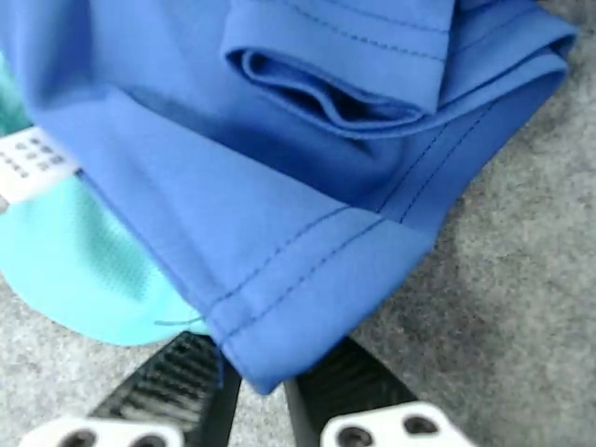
[request] Tell me how far it is between the spot at (x=414, y=166) and the spot at (x=528, y=378). (Unit: mm)
[reply] 73 mm
[request] The spot at (x=562, y=284): more than 52 mm from the lens or not? Answer yes or no.
[reply] Yes
[request] How much distance separates the camera from the spot at (x=575, y=154)? (Unit: mm)
[reply] Estimated at 129 mm.
[request] Depth estimate for the spot at (x=395, y=155), please. (Unit: mm)
[reply] It's roughly 123 mm from the lens.
